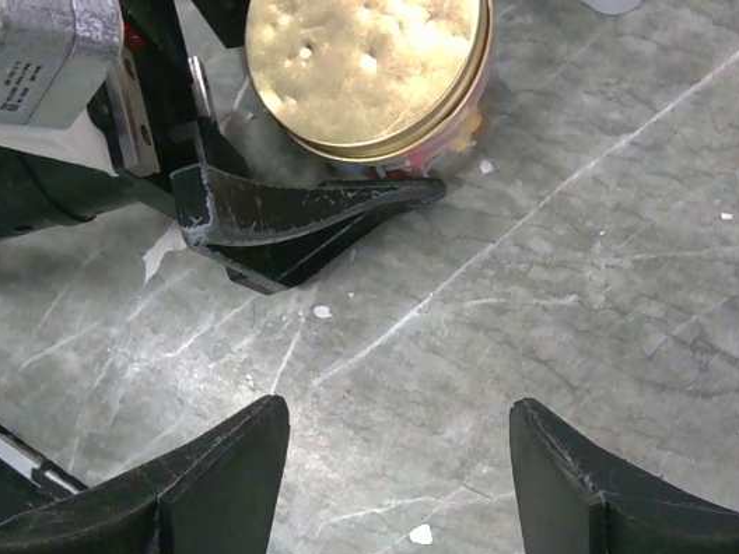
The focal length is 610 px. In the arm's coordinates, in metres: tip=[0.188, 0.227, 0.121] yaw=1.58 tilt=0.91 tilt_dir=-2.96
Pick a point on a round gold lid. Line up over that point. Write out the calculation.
Round gold lid: pixel (359, 62)
Where the gripper would land: (465, 381)
Gap right in the picture ≈ -0.023 m
Gap up in the picture ≈ 0.106 m
Picture right, in the arm's axes = (cos(yaw), sin(yaw)) = (cos(1.58), sin(1.58)) = (-0.009, 1.000)
Picture up, in the arm's axes = (-sin(yaw), cos(yaw)) = (-1.000, -0.009)
Move = gap right × picture right + gap up × picture up = -0.023 × (-0.009, 1.000) + 0.106 × (-1.000, -0.009) = (-0.106, -0.024) m
New position = tip + move = (0.188, 0.227) + (-0.106, -0.024) = (0.082, 0.203) m
Distance to move = √((-0.106)² + (-0.024)²) = 0.109 m
Lined up to begin with (within 0.02 m)? 0.109 ≥ 0.02, so no
